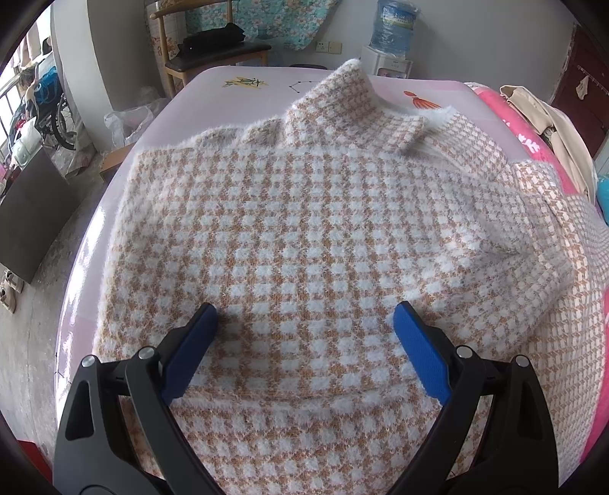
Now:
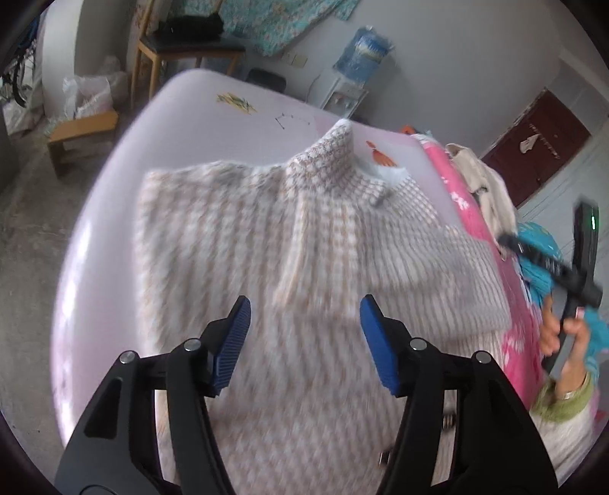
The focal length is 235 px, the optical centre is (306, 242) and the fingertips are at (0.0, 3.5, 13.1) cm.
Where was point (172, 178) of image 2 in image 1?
[150, 152]
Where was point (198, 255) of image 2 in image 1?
[165, 219]
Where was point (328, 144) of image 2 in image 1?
[331, 82]
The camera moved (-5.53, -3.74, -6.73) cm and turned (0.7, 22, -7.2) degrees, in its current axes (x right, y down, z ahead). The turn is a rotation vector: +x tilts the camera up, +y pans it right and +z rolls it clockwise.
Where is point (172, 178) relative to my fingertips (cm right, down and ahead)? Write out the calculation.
Match in image 1: (150, 152)
Lens distortion: too large to triangulate
Estimated depth ≈ 16.3 cm
Right of the camera ≈ -10.8 cm
Down from the camera ≈ -5.2 cm
Offset = (right, down, depth) - fingertips = (-10.8, -5.2, 16.3) - (0.0, 3.5, 13.1) = (-10.8, -8.7, 3.2) cm
If I closed now, would that point be between the fingertips? no
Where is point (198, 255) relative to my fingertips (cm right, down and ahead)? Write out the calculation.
Match in image 1: (165, 219)
Lens distortion: too large to triangulate
Estimated depth ≈ 15.3 cm
Right of the camera ≈ -7.6 cm
Down from the camera ≈ 0.9 cm
Offset = (right, down, depth) - fingertips = (-7.6, 0.9, 15.3) - (0.0, 3.5, 13.1) = (-7.6, -2.6, 2.2) cm
If I closed now, would that point be between the fingertips? no
